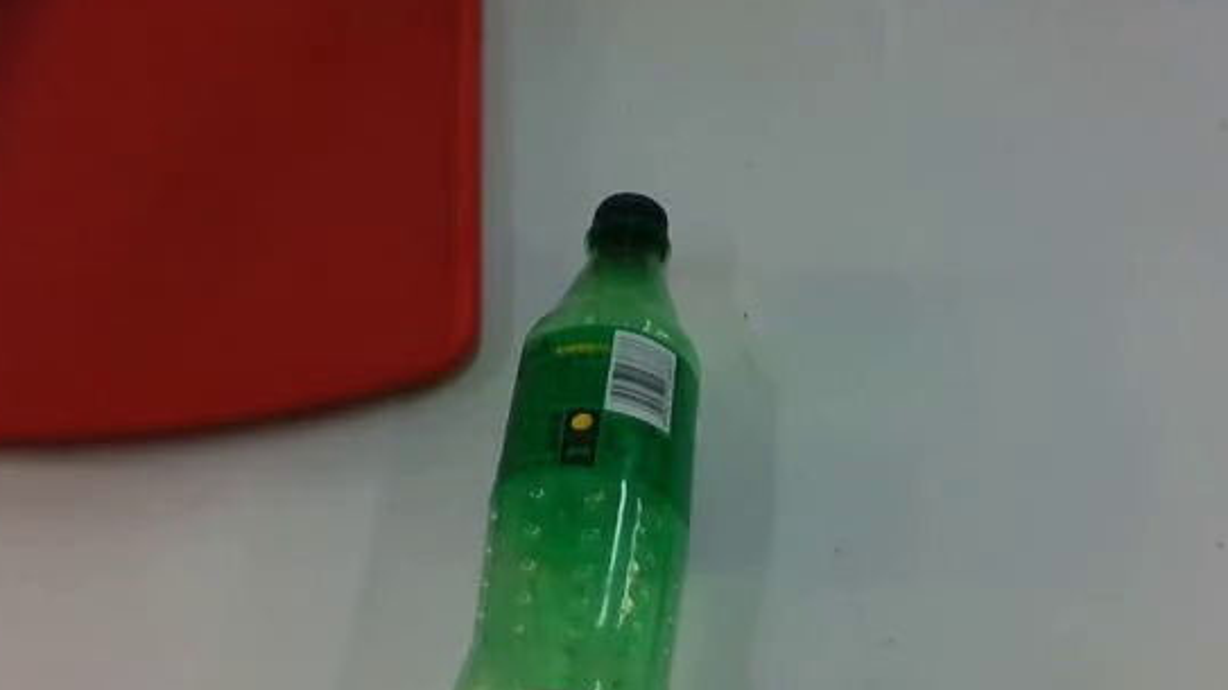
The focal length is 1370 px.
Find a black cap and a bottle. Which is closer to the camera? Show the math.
Black cap: pixel (632, 222), depth ≈ 50.6 cm
Bottle: pixel (595, 471), depth ≈ 41.2 cm
Comparison: 41.2 < 50.6
Answer: bottle
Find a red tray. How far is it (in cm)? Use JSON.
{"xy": [204, 53], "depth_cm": 64.4}
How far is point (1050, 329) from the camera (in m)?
0.520
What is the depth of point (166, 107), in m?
0.620
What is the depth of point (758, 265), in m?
0.547
